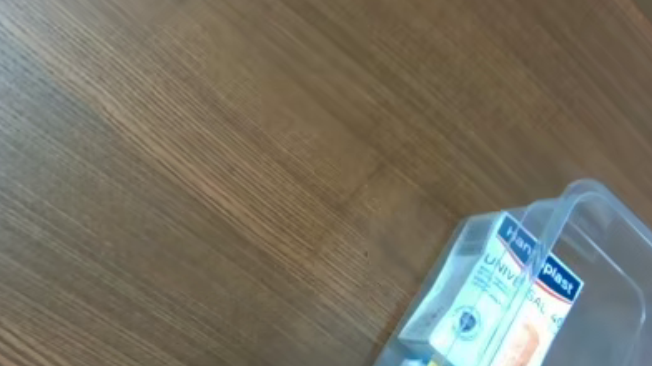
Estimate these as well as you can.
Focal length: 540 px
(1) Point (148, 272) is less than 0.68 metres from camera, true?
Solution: Yes
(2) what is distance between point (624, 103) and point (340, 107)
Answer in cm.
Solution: 28.2 centimetres
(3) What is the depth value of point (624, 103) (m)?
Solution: 0.506 metres
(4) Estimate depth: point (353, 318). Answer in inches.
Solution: 14.0 inches
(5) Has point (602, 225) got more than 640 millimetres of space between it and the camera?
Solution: No
